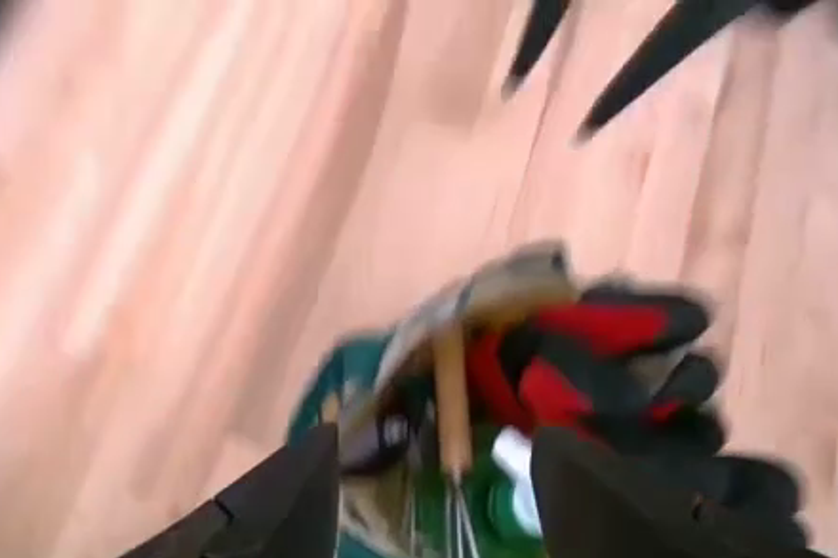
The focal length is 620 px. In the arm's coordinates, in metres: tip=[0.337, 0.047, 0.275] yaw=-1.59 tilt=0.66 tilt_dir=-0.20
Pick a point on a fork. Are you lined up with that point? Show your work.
Fork: at (450, 398)
Where the gripper would land if lowered straight down: (338, 516)
Gap right in the picture ≈ 0.040 m
Gap up in the picture ≈ 0.046 m
Picture right, in the arm's axes = (cos(yaw), sin(yaw)) = (cos(-1.59), sin(-1.59)) = (-0.019, -1.000)
Picture up, in the arm's axes = (-sin(yaw), cos(yaw)) = (1.000, -0.019)
Move = gap right × picture right + gap up × picture up = 0.040 × (-0.019, -1.000) + 0.046 × (1.000, -0.019) = (0.045, -0.041) m
Target = tip + move = (0.337, 0.047) + (0.045, -0.041) = (0.382, 0.006) m
Distance to move = √(0.045² + (-0.041)²) = 0.061 m
Lined up (within 0.02 m)? 0.061 ≥ 0.02, so no
